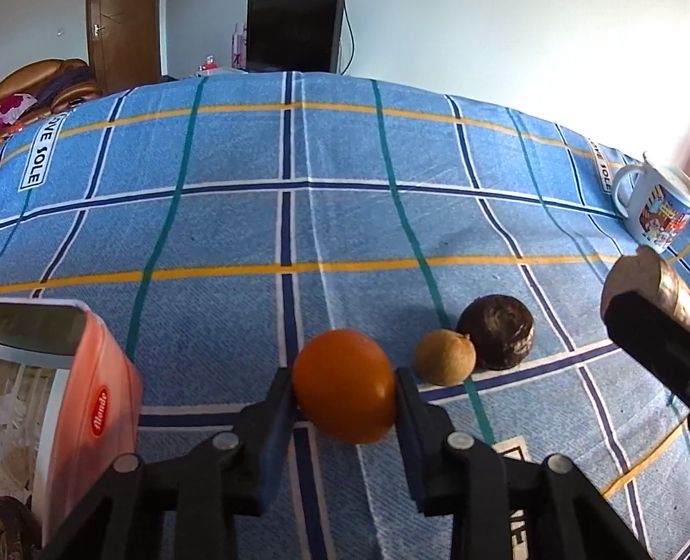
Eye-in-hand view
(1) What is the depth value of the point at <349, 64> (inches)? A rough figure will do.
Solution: 54 inches.
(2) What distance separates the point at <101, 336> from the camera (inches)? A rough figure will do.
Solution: 4 inches.
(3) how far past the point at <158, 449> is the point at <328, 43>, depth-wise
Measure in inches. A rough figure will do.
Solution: 43 inches.
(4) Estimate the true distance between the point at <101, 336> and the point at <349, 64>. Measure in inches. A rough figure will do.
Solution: 65 inches.
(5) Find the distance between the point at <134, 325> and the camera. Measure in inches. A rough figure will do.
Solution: 6 inches.
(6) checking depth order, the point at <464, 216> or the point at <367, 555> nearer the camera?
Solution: The point at <367, 555>.
